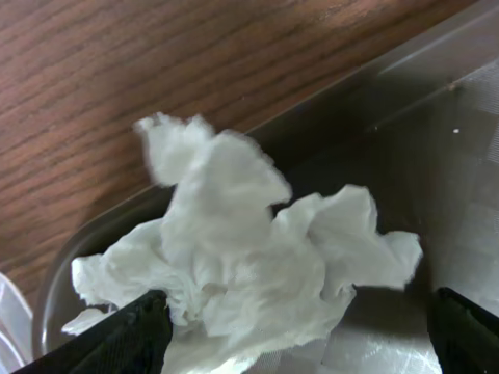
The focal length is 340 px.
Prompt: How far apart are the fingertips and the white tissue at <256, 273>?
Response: 15mm

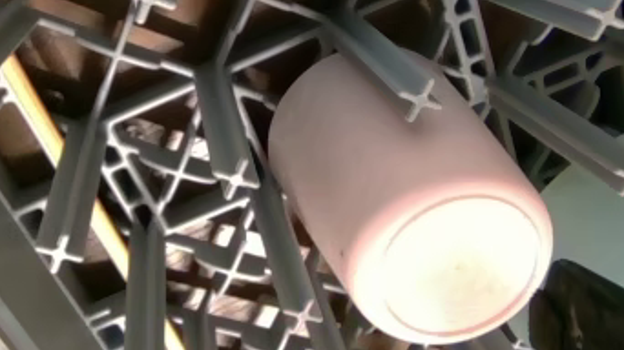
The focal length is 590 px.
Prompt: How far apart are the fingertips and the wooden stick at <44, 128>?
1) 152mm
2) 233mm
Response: 1

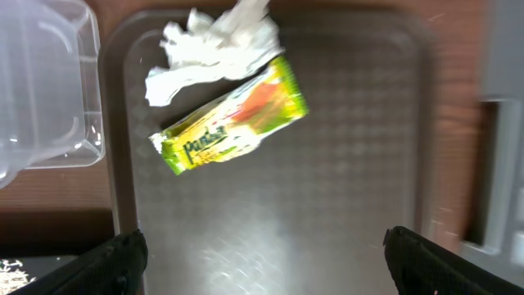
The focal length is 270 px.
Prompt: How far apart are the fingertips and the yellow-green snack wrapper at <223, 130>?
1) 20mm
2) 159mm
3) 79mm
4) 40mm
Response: 2

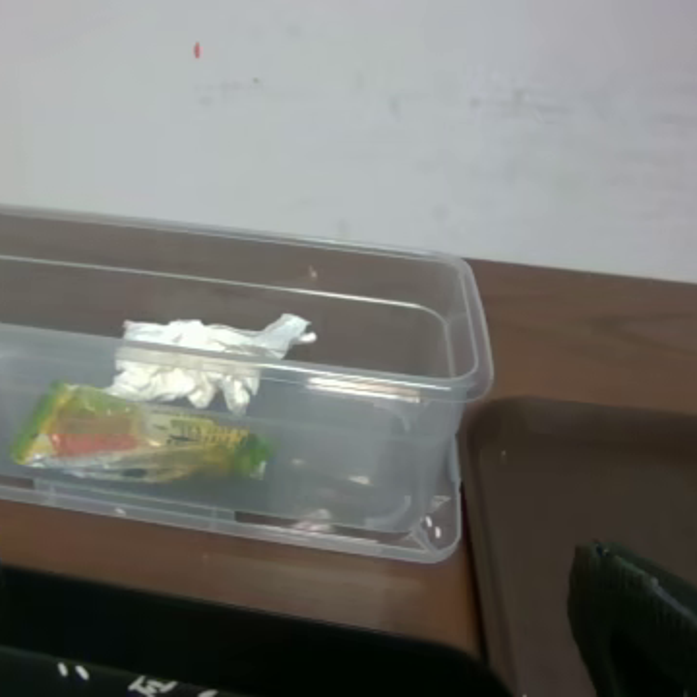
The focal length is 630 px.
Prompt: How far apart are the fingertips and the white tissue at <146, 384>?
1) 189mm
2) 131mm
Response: 1

